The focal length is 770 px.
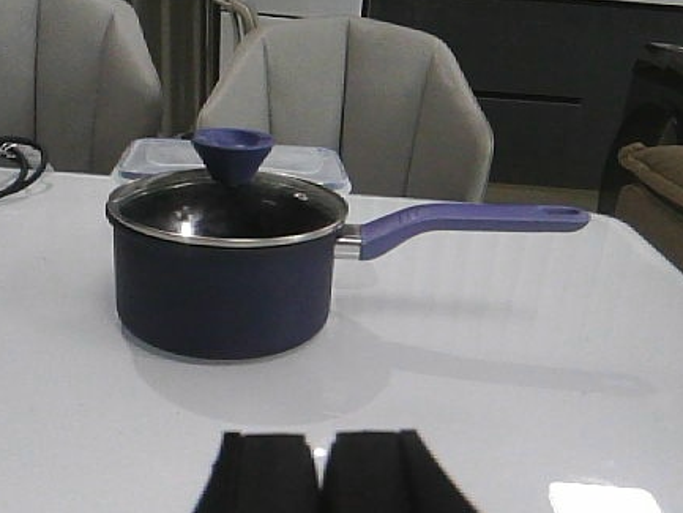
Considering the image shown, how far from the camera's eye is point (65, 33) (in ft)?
5.026

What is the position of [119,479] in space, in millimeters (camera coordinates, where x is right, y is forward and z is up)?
(-118, 405, -118)

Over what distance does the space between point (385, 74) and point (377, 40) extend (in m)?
0.068

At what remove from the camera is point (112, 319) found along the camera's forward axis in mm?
576

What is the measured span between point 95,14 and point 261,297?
121.3cm

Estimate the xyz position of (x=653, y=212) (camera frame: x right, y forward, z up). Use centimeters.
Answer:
(64.3, 164.8, 9.0)

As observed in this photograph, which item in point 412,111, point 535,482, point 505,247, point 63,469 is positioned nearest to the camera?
point 63,469

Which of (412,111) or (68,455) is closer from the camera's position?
(68,455)

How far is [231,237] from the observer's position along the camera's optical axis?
524 millimetres

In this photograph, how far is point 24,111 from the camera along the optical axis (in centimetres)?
156.0

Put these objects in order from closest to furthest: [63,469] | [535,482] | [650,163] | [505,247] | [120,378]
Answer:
[63,469] < [535,482] < [120,378] < [505,247] < [650,163]

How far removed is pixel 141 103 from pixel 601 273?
3.249ft

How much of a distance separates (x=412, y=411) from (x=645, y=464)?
13.9 centimetres

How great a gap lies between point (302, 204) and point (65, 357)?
19.8cm

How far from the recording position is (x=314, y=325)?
562 millimetres

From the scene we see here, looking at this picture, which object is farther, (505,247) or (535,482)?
(505,247)

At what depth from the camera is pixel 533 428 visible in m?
0.489

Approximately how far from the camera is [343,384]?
51.9 centimetres

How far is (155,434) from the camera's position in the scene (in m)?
0.444

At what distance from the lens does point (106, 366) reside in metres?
0.509

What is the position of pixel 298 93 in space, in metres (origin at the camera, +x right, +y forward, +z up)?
(-0.076, 1.383, 0.287)

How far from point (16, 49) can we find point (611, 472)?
144.5 centimetres

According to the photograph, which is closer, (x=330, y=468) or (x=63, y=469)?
(x=330, y=468)
